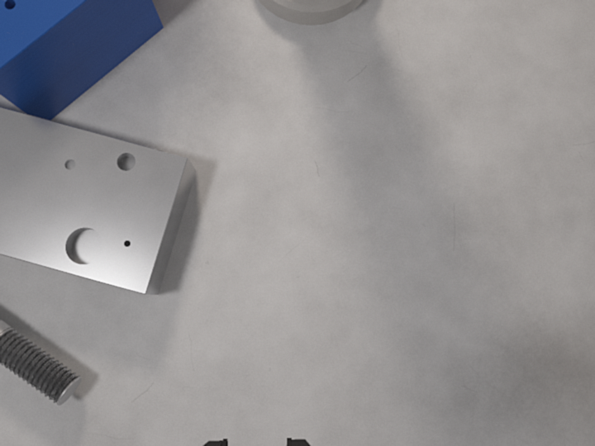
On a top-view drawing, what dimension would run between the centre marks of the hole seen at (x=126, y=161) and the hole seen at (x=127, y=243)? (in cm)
4.9 centimetres.
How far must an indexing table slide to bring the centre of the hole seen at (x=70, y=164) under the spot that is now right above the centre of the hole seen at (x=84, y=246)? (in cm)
5.0 centimetres.
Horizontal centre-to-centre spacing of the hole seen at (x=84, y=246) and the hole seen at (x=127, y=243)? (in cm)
2.5 centimetres.
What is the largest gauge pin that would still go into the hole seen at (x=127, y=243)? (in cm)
0.4 centimetres.
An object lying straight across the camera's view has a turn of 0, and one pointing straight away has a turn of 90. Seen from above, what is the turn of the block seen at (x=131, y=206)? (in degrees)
15°.
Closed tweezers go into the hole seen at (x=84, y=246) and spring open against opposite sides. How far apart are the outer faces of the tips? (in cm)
2.2 centimetres.
